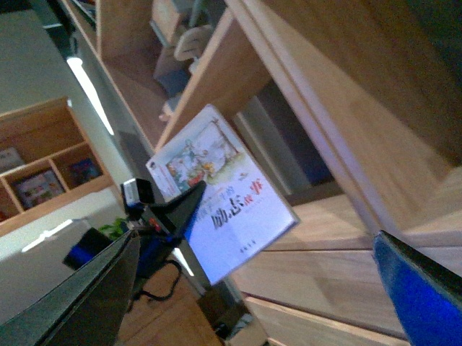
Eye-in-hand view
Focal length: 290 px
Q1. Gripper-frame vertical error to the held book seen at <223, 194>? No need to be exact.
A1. down 14 cm

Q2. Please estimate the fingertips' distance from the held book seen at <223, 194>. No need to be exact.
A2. 27 cm

